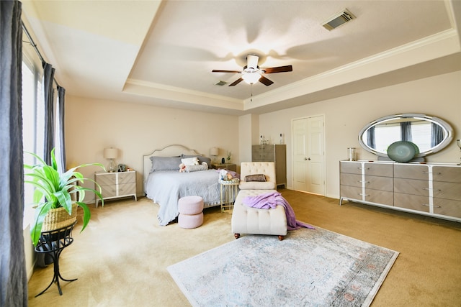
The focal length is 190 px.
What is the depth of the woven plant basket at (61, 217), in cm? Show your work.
Edges: (41, 231), (76, 203)
True span ≈ 39.4 cm
Apparent span = √((76 - 41)² + (231 - 203)²) = 45 px
Depth = focal length × true span / apparent span = 190 × 39.4 / 45 = 166.4 cm
